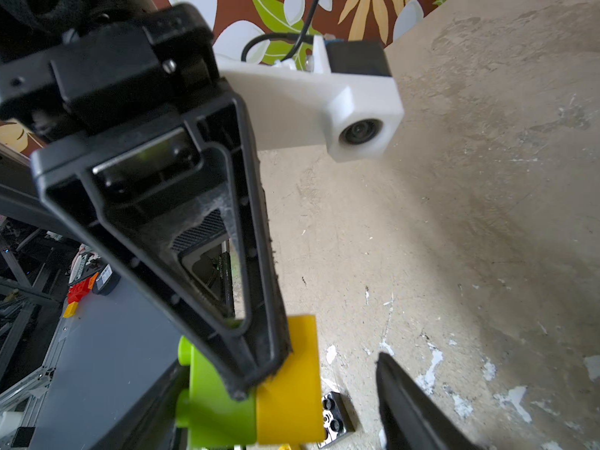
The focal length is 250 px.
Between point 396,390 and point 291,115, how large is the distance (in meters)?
0.11

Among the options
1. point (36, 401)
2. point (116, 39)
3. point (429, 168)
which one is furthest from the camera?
point (36, 401)

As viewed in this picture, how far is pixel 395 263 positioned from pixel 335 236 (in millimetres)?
87

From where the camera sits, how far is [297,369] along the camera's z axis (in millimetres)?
75

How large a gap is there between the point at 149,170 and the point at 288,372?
72mm

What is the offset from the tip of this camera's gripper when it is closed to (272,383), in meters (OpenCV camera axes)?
(-0.002, -0.007, -0.022)

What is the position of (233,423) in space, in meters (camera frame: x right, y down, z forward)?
(-0.019, 0.052, 0.071)

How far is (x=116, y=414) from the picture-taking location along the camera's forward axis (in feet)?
1.26

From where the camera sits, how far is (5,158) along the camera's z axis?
0.829 ft

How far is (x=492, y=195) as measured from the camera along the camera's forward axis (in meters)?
0.28

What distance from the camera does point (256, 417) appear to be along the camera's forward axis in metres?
0.07

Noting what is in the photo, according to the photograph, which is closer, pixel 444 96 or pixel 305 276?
pixel 305 276

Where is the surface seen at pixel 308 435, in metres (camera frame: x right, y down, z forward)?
(0.002, 0.054, 0.071)

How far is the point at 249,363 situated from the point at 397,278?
0.25 meters

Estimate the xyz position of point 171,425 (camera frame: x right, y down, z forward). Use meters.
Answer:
(-0.036, 0.052, 0.068)

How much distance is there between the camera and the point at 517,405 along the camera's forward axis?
201mm

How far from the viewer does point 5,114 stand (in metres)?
0.06

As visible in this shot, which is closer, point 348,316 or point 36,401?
point 348,316

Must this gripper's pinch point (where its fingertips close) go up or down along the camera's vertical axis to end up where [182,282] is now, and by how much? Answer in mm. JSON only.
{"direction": "up", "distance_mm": 34}

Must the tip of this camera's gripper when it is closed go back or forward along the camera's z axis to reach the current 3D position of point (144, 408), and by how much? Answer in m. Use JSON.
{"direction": "back", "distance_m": 0.033}

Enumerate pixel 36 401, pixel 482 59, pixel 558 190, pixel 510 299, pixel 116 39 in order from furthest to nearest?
1. pixel 36 401
2. pixel 482 59
3. pixel 558 190
4. pixel 510 299
5. pixel 116 39

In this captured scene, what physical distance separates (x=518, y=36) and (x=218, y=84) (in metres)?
0.48

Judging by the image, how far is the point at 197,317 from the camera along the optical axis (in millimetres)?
72

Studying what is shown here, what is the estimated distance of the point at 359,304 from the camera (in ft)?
0.96

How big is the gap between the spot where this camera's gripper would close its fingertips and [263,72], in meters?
0.11

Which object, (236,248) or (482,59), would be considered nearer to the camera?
(236,248)

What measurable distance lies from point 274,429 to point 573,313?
0.26m
